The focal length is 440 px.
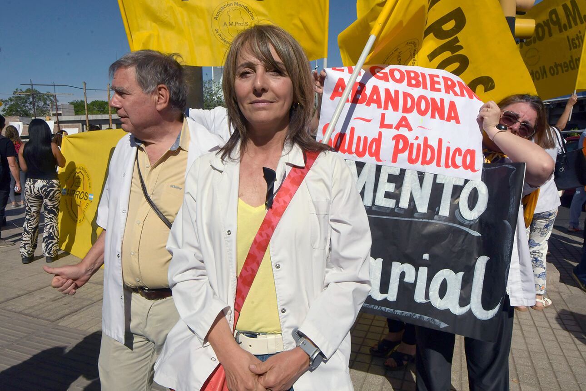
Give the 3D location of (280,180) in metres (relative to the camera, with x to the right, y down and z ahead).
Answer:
(-0.05, -0.05, 1.55)

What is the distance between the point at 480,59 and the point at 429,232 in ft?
3.83

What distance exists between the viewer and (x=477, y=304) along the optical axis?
2.38 m

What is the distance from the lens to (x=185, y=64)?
3340 mm

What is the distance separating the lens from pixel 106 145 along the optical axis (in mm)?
5184

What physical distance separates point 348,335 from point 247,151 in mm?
785

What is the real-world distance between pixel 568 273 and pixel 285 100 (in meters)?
6.13

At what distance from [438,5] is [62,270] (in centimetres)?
273

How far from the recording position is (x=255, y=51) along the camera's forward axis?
1566 millimetres

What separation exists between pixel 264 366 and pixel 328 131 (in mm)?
1186

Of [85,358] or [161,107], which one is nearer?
[161,107]

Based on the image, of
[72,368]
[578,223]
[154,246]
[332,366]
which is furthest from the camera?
[578,223]

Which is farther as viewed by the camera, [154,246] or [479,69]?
[479,69]

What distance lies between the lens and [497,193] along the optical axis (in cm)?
234

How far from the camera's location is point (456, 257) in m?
2.43

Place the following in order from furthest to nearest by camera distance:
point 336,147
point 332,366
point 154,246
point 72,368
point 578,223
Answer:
point 578,223
point 72,368
point 336,147
point 154,246
point 332,366

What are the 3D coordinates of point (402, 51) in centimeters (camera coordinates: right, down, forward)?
(71, -92, 283)

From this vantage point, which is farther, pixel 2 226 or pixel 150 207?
pixel 2 226

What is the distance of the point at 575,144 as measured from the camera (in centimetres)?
1102

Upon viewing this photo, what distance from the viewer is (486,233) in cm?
237

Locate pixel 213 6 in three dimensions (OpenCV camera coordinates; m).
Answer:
(-0.58, -1.39, 3.24)

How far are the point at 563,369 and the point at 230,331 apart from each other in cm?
331

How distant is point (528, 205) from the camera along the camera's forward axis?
2461mm
